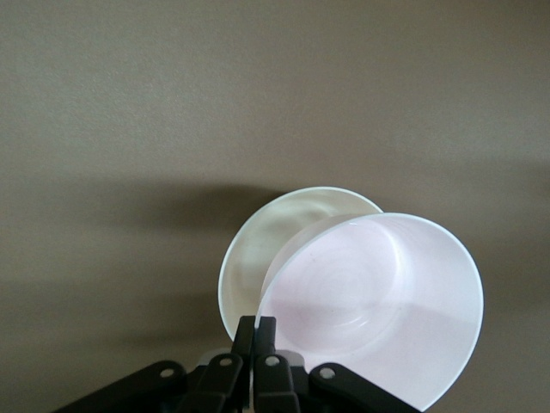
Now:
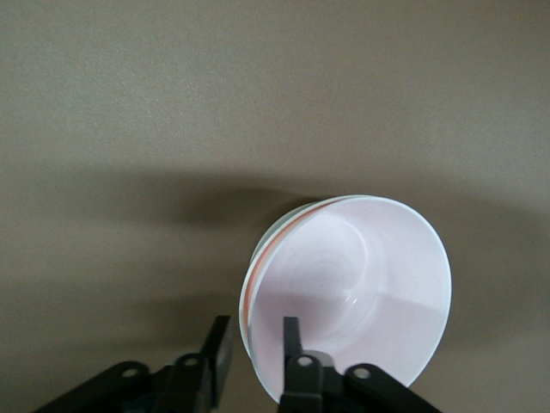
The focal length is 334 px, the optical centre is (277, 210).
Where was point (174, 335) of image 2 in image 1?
[164, 329]
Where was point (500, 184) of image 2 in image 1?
[461, 186]
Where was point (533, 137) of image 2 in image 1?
[488, 143]
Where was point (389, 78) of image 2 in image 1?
[355, 93]
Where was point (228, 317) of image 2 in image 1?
on the gripper
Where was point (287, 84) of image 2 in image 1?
[262, 100]
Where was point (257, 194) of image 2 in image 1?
[238, 198]
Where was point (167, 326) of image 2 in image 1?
[157, 321]
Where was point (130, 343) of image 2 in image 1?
[123, 338]
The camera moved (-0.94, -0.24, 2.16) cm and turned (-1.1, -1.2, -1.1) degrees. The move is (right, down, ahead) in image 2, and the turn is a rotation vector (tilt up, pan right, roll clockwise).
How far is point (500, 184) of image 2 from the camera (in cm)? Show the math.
Match in image 1: (461, 186)
Lens distortion: small
Corrected for the turn = (461, 186) rotated by (1.1, 1.2, 1.1) degrees = (471, 183)
Parallax in x = 471 − 500 = -29 px
Pixels from centre = 471 − 277 = 194 px
Depth = (focal length × move right − pixels from centre × move ahead) ÷ parallax = (334 × (-0.94) − 194 × 2.16) ÷ (-29) = (-313.96 − 419.04) ÷ (-29) = -733 ÷ (-29) = 25.3 cm
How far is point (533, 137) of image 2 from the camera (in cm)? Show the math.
Match in image 1: (488, 143)
Lens distortion: small
Corrected for the turn = (488, 143) rotated by (1.1, 1.2, 1.1) degrees = (500, 140)
Parallax in x = 500 − 533 = -33 px
Pixels from centre = 500 − 277 = 223 px
Depth = (focal length × move right − pixels from centre × move ahead) ÷ parallax = (334 × (-0.94) − 223 × 2.16) ÷ (-33) = (-313.96 − 481.68) ÷ (-33) = -795.64 ÷ (-33) = 24.1 cm
